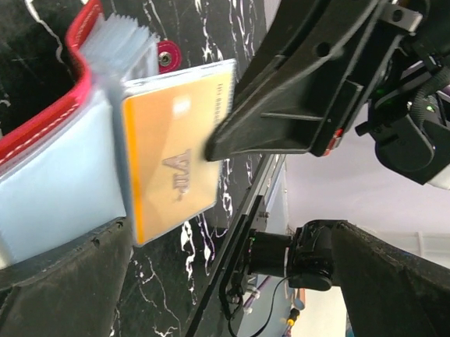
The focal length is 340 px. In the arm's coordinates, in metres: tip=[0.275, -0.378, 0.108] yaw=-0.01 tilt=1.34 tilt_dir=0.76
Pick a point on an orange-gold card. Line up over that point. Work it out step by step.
Orange-gold card: at (174, 114)
Spot straight below the gripper: (143, 218)
Error right in the image ≈ -0.009 m (measured parallel to the ground, though from here the point appears right of the landing spot)
Error up in the image ≈ 0.048 m
Image right, in the arm's axes = (cos(yaw), sin(yaw)) = (cos(-0.01), sin(-0.01)) = (1.000, -0.010)
Image up, in the arm's axes = (-sin(yaw), cos(yaw)) = (0.010, 1.000)
Move = error right · image right + error up · image up = -0.009 · (1.000, -0.010) + 0.048 · (0.010, 1.000) = (-0.009, 0.048) m
Target = tip + move = (0.275, -0.378) + (-0.009, 0.048) = (0.266, -0.330) m
Length of the move = √((-0.009)² + 0.048²) = 0.049 m
Lined up before the move (within 0.02 m)? 0.049 ≥ 0.02, so no
